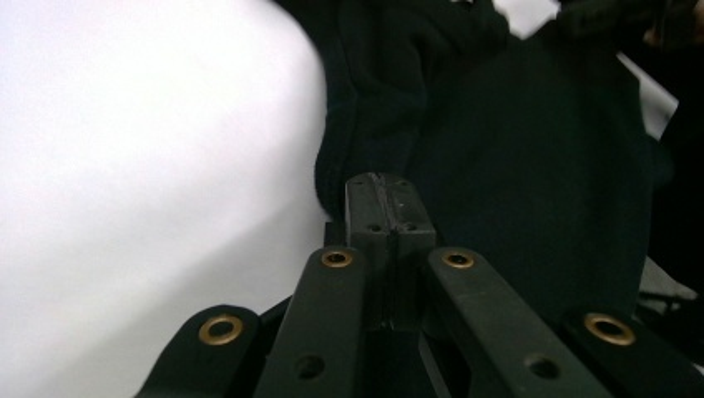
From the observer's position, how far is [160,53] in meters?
0.172

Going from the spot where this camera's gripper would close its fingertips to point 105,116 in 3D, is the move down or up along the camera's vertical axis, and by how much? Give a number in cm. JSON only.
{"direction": "up", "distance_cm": 3.6}

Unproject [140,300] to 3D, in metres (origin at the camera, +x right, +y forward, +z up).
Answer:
(-0.071, 0.120, -0.034)

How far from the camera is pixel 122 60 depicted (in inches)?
6.38

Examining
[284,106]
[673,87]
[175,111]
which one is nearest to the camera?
[175,111]

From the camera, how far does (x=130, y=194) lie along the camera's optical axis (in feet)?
0.445

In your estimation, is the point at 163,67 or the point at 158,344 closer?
the point at 158,344

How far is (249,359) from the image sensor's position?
57 mm

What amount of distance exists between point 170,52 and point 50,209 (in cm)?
9.2

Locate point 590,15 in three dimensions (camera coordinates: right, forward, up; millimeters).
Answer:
(193, 289, 149)

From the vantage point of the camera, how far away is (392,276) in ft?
0.292

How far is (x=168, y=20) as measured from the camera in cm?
18.3

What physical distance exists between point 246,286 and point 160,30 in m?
0.136

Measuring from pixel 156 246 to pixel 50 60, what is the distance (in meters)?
0.095

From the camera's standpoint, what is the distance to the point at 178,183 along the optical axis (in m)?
0.145

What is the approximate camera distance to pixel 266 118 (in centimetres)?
17.6

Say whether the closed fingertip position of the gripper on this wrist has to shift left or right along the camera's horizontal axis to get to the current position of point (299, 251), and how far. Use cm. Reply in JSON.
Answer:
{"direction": "left", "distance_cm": 3.1}

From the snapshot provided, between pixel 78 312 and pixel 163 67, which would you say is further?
pixel 163 67

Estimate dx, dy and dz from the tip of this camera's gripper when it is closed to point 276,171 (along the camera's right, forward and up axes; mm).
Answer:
(-44, 52, 14)

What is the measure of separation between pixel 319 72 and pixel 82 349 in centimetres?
16.6

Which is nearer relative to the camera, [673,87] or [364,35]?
[364,35]

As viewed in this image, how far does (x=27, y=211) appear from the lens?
0.397 feet

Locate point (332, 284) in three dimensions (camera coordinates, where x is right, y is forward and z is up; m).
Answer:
(-0.004, 0.068, -0.016)

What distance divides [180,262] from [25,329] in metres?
0.045

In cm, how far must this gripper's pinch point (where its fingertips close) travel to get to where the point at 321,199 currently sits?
5.8

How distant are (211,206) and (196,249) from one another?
19mm

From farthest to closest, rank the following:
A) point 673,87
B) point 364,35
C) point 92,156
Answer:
point 673,87
point 364,35
point 92,156
